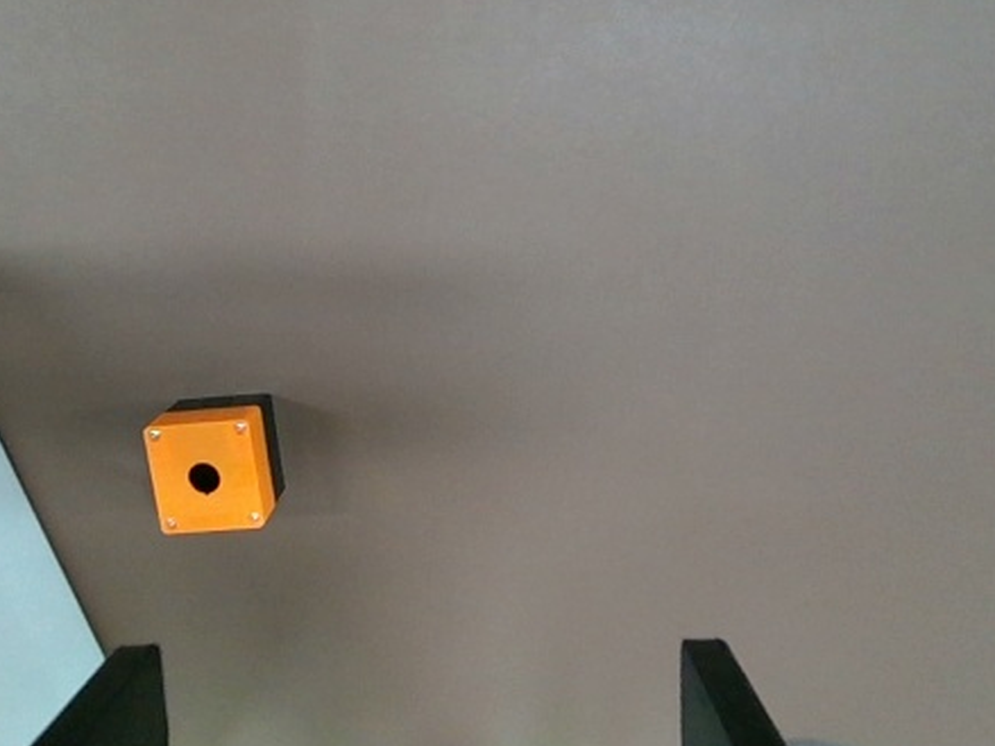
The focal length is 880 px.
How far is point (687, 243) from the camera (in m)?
0.61
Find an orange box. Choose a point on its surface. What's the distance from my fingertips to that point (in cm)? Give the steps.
Where the fingertips would meet: pixel (423, 654), depth ≈ 16.4 cm
Orange box: pixel (216, 472), depth ≈ 60.1 cm
Ahead = object depth - fingertip depth = 60.1 - 16.4 = 43.7 cm
Right of the fingertips ≈ -17.1 cm
Down from the fingertips ≈ 3.5 cm
Distance = sqrt(ahead^2 + right^2 + down^2) = sqrt(43.7^2 + (-17.1)^2 + 3.5^2) = 47.1 cm
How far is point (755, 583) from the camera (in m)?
0.67
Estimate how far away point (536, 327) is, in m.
0.62
